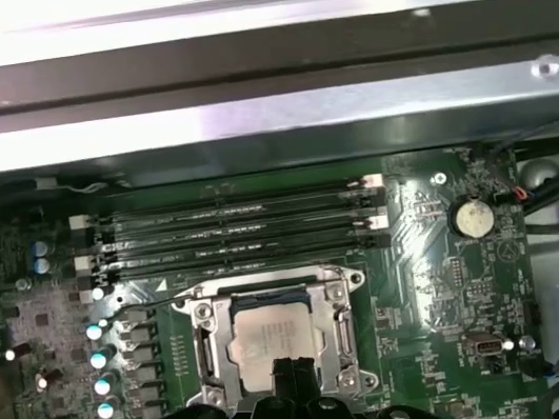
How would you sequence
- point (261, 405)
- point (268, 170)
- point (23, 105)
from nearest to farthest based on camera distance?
point (23, 105), point (261, 405), point (268, 170)

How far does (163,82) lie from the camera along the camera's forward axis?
72 millimetres

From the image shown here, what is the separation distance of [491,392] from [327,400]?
6.23 inches

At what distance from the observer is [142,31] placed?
23.9 cm

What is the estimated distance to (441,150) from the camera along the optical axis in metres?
0.23

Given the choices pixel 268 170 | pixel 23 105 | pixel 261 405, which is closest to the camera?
pixel 23 105

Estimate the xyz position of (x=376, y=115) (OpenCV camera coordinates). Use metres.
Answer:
(0.017, -0.017, 0.074)

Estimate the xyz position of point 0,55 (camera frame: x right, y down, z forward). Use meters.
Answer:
(-0.161, -0.089, 0.235)

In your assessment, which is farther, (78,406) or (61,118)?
(78,406)

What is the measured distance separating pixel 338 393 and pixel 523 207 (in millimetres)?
147

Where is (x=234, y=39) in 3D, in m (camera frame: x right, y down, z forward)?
(-0.008, -0.030, 0.072)

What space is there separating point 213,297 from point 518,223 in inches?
6.68

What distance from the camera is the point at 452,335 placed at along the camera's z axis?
0.23 m

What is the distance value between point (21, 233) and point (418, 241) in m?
0.21

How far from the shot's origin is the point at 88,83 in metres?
0.07

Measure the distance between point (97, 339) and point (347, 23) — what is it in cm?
20.9

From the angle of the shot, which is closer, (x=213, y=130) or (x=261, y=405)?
(x=213, y=130)

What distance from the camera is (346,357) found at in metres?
0.22

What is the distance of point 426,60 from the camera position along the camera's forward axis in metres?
0.07

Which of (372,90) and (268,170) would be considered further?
(268,170)

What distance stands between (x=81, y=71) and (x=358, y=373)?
0.656 feet

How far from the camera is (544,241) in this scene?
24.5 cm

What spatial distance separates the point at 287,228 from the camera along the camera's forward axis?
22.2cm
